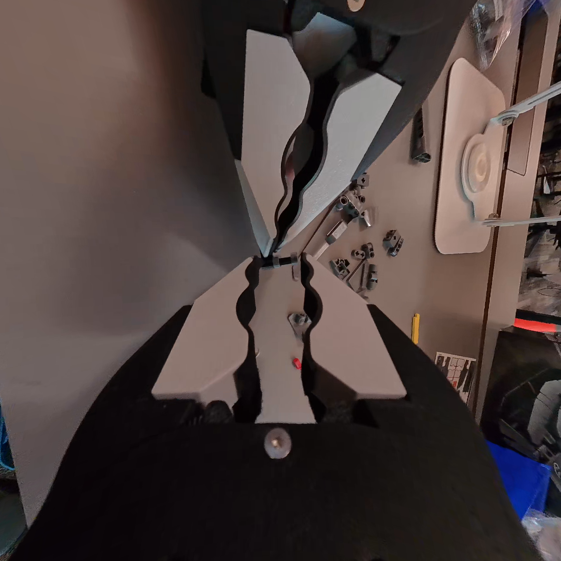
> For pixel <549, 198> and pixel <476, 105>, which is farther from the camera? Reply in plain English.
Between pixel <549, 198> and pixel <476, 105>, the object deeper in the scene is pixel <549, 198>.
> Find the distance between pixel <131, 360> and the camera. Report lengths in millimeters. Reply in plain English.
Seen from the camera, pixel <131, 360> lies at a depth of 71mm.
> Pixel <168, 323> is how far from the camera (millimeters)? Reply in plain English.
Along the camera's viewing axis, pixel <168, 323> is 84mm out.
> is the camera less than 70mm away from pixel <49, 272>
no
